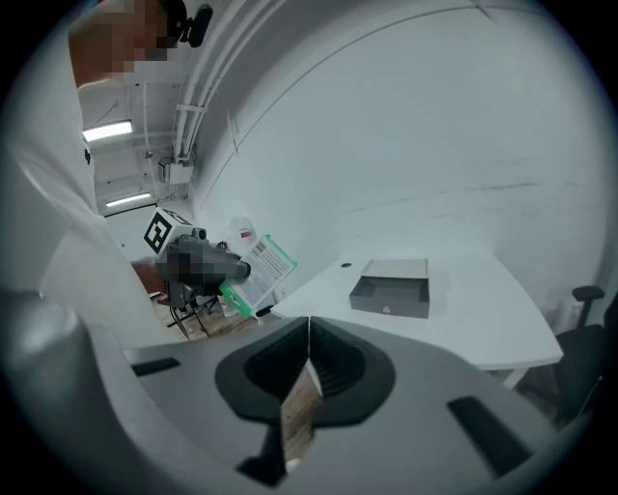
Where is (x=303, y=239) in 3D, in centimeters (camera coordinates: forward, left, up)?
(105.4, 4.6, 5.0)

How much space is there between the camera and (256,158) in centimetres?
111.5

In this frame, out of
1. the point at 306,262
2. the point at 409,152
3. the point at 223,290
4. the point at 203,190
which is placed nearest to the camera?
the point at 223,290

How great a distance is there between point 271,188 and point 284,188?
5.80 inches

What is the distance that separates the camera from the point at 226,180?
1.557m

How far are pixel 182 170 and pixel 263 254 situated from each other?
10.138ft

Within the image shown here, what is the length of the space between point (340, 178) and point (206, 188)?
8.061 feet

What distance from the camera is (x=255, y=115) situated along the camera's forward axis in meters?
0.971

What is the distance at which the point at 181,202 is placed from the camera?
318.7 centimetres

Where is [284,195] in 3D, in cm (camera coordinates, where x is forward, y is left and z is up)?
(104.4, 19.0, 37.5)

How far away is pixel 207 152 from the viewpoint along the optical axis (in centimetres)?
176.9

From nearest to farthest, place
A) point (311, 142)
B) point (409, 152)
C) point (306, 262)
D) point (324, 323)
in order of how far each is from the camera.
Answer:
point (324, 323) < point (409, 152) < point (311, 142) < point (306, 262)

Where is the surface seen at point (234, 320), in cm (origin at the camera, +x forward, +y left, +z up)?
(154.1, 91.6, -89.8)

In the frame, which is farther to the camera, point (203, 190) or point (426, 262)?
point (203, 190)

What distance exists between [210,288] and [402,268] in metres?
0.528

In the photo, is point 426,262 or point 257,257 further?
point 426,262

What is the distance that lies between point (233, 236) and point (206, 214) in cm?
173.1

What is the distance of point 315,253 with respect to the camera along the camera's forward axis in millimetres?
1027

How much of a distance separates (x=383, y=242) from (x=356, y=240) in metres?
0.152

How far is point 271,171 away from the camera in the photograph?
1.050 m

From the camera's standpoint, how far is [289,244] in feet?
3.808

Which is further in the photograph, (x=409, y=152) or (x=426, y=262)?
(x=409, y=152)

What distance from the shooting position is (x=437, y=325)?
0.249 meters
